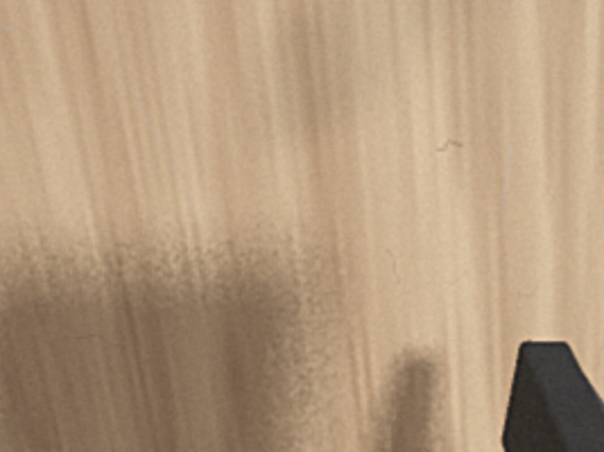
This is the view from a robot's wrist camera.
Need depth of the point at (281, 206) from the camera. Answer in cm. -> Somewhere near 15.2 centimeters.
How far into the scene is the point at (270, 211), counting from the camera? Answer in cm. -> 15.3 centimeters from the camera.
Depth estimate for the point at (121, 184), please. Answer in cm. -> 15.7 centimeters, roughly.
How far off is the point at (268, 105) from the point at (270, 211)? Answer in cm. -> It's about 1.9 centimeters.
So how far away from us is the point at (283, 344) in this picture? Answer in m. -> The point at (283, 344) sits about 0.160 meters away.
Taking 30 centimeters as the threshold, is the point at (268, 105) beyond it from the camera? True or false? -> False
